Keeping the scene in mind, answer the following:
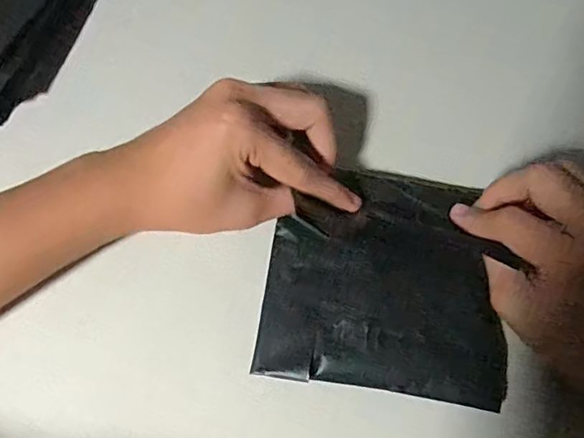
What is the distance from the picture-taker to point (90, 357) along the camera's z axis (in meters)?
0.302

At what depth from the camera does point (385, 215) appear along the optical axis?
0.312m

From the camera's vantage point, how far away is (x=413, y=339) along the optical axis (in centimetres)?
29.9

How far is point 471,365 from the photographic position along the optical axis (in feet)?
0.977

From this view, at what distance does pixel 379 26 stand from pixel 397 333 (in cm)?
37.4

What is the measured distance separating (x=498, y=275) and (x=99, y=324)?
0.772ft

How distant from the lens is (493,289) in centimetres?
30.3

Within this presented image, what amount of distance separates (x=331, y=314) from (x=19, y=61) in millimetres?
253

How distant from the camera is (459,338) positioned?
30.1 cm

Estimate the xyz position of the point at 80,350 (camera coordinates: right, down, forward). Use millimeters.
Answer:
(-122, 76, 301)

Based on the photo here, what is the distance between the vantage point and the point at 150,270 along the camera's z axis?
12.39 inches

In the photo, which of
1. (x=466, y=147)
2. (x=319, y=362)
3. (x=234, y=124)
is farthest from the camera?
(x=466, y=147)

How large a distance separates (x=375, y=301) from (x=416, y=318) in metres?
0.026

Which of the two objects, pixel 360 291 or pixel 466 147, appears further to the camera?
pixel 466 147

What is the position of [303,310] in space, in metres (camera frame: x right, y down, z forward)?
(0.007, 0.053, 0.302)

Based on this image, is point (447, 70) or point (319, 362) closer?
point (319, 362)

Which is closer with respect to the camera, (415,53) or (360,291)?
(360,291)

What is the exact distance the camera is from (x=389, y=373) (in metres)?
0.296

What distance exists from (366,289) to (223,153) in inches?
4.51

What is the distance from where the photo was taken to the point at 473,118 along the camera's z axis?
1.706 feet

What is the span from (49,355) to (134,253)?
7.4 cm

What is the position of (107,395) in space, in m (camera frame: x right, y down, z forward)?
(-0.106, 0.101, 0.299)

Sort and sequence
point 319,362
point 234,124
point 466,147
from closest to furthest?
point 234,124 → point 319,362 → point 466,147
